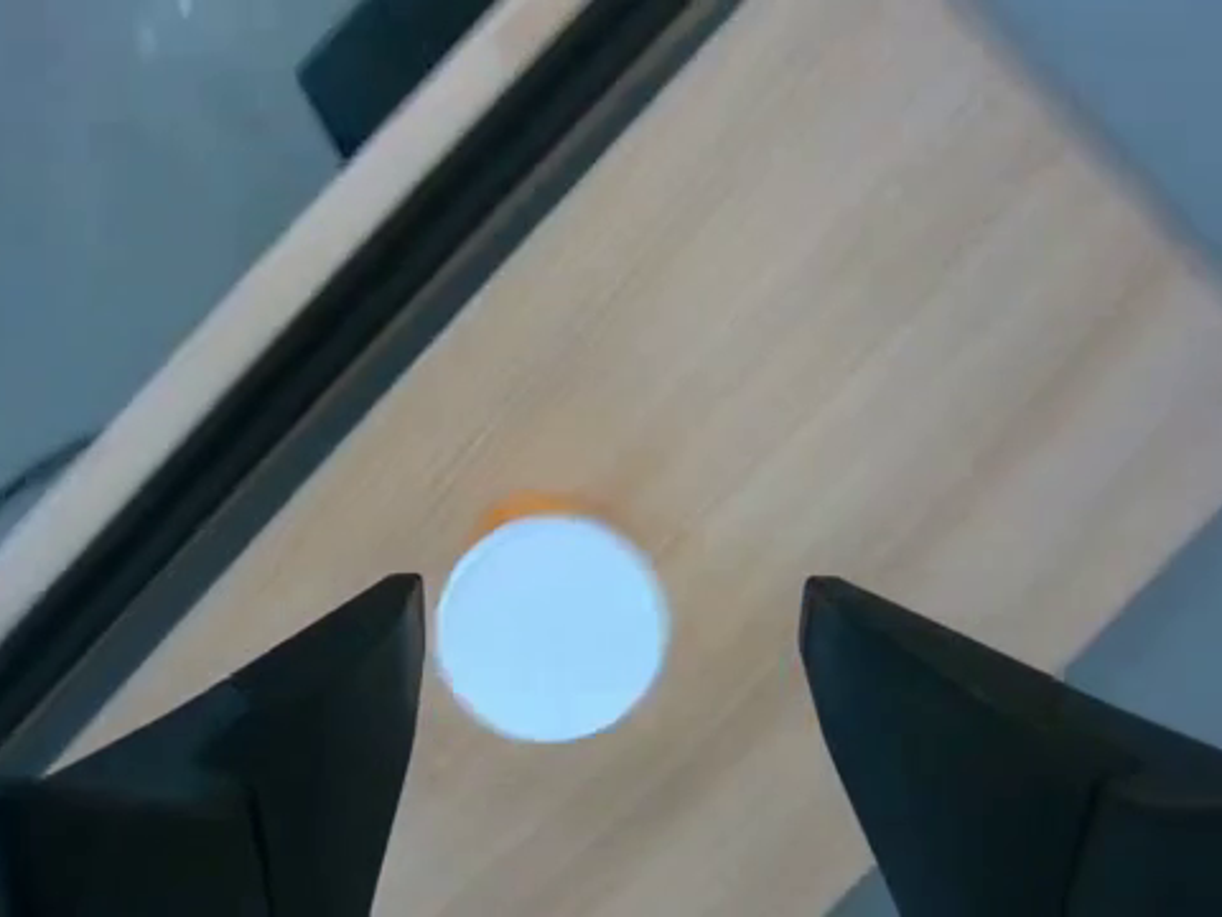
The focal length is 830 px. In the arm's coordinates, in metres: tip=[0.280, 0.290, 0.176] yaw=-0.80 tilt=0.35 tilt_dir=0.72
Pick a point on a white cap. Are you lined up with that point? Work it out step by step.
White cap: at (553, 620)
Spot straight below the gripper: (590, 563)
Gap right in the image ≈ -0.007 m
Gap up in the image ≈ -0.011 m
Image right, in the arm's axes = (cos(yaw), sin(yaw)) = (cos(-0.80), sin(-0.80)) = (0.697, -0.717)
Image up, in the arm's axes = (-sin(yaw), cos(yaw)) = (0.717, 0.697)
Move = gap right × image right + gap up × image up = -0.007 × (0.697, -0.717) + (-0.011) × (0.717, 0.697) = (-0.013, -0.003) m
New position = tip + move = (0.280, 0.290) + (-0.013, -0.003) = (0.267, 0.287) m
Length of the move = √((-0.013)² + (-0.003)²) = 0.013 m
Lined up (within 0.02 m)? 0.013 < 0.02, so yes
